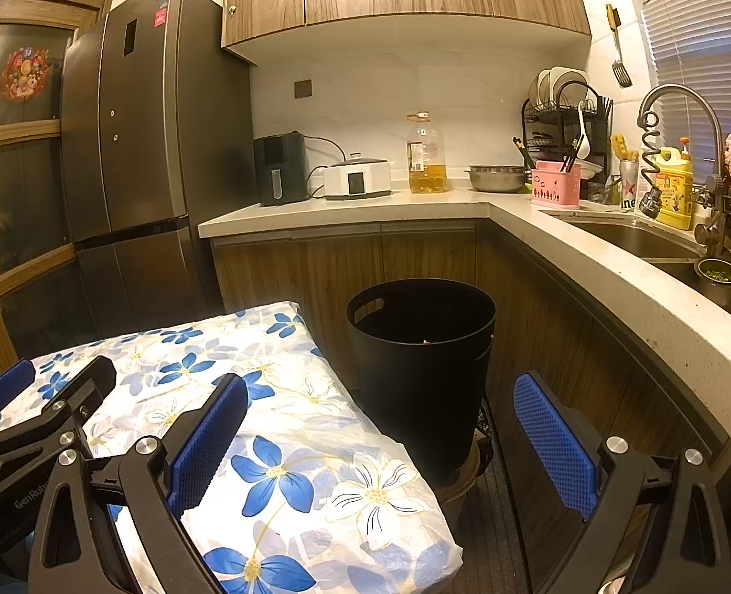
Query: I need to know which is nearer the camera, the black trash bin at [421, 359] or the air fryer at [280, 170].
Result: black trash bin
Query: In three-dimensional space, how far apart are point [543, 308] and the air fryer at [280, 170] (cm)?
Result: 107.9
Query: Compute the depth of the L-shaped counter at [618, 280] in camera coordinates. Report lengths in cm.
Result: 28.9
Query: Would point [298, 96] be more than 90 centimeters from the camera in this shot?
Result: yep
